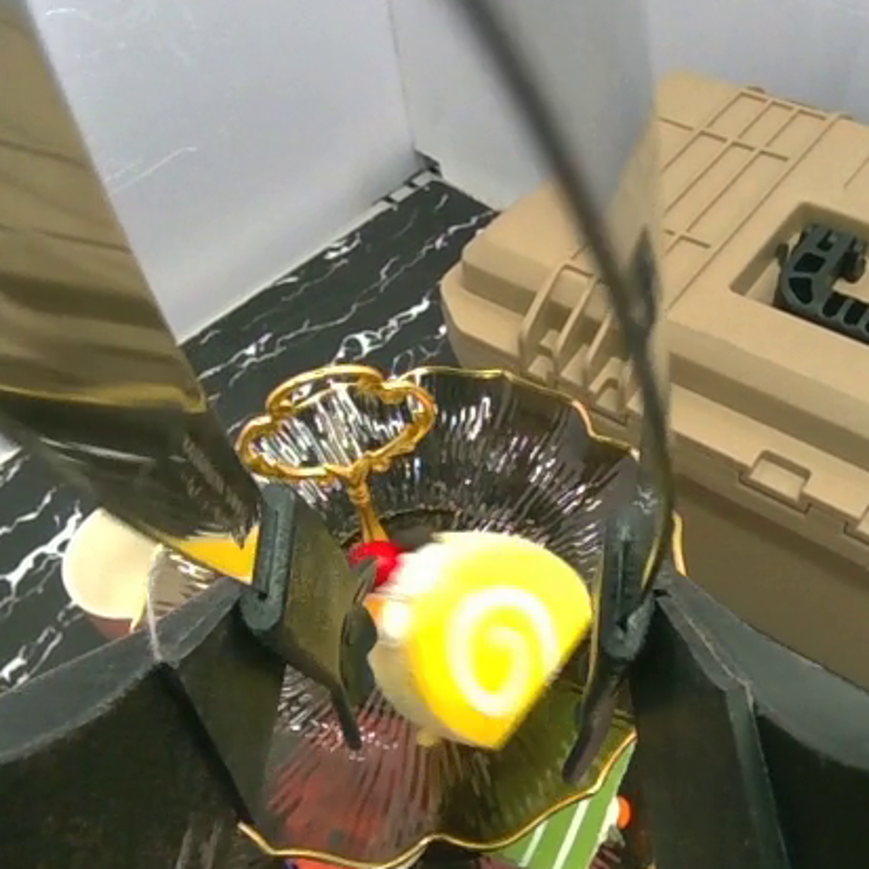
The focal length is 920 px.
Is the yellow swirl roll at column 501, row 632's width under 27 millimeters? no
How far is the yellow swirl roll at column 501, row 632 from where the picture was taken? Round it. 25 centimeters
